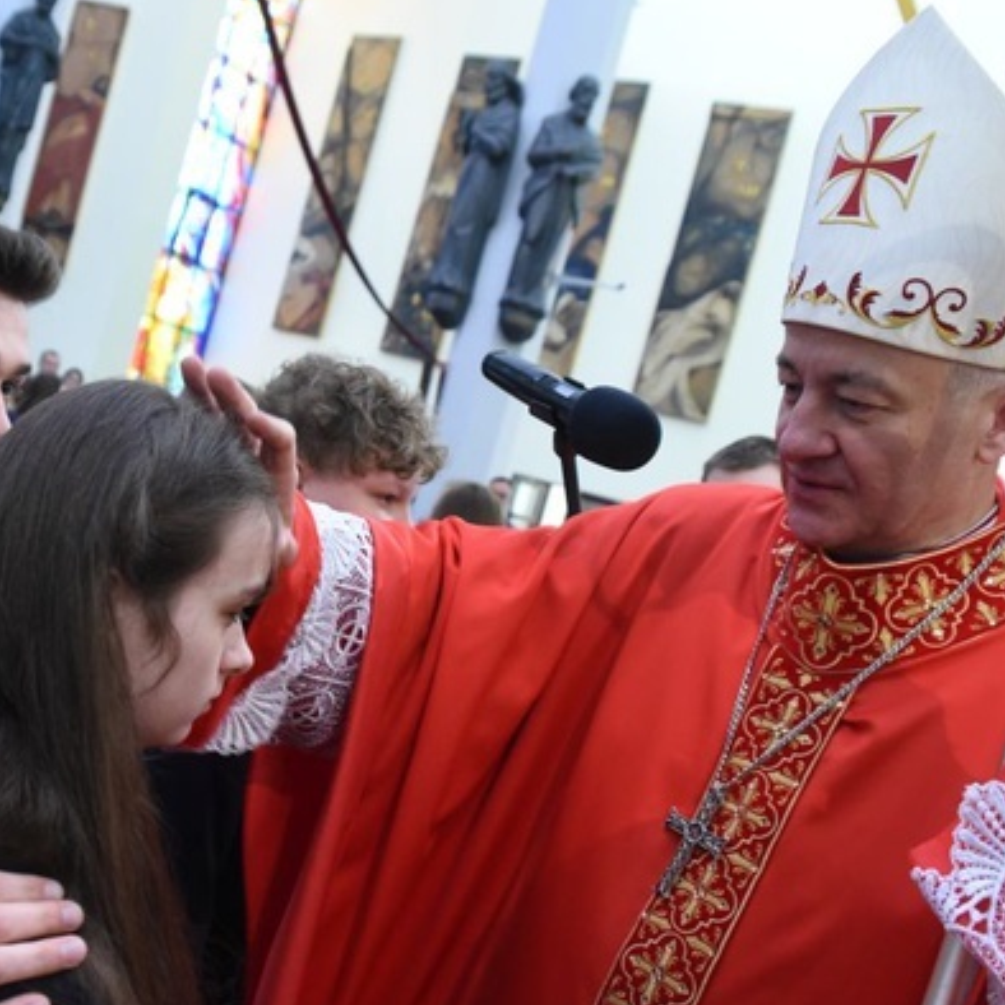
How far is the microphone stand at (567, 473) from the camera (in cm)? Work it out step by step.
Edge pixels: (561, 428), (576, 516)
Real size parallel to the image plane ≈ 10.5 cm
Size in the image = √((576 - 561)² + (516 - 428)²) = 89 px
Focal length ≈ 1590 px
Depth = focal length × real size / size in the image = 1590 × 10.5 / 89 = 187.6 cm
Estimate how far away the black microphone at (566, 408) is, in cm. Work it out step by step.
Edge pixels: (483, 375), (661, 435)
Real size parallel to the image plane ≈ 21.1 cm
Size in the image = √((661 - 483)² + (435 - 375)²) = 188 px
Depth = focal length × real size / size in the image = 1590 × 21.1 / 188 = 178.5 cm
